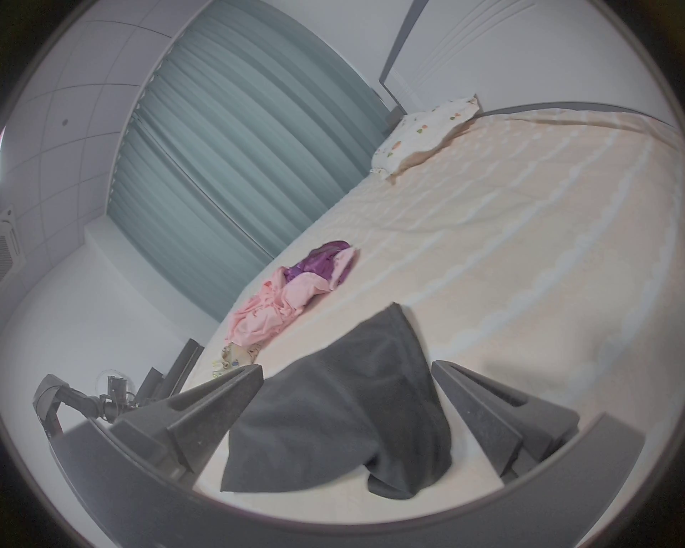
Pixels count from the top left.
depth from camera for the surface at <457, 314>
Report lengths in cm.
15
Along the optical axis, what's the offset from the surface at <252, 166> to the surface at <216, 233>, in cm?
34
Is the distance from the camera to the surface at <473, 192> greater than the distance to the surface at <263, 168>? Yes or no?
No
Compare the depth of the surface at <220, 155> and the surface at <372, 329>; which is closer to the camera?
surface at <372, 329>
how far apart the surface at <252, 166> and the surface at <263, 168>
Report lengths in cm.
10
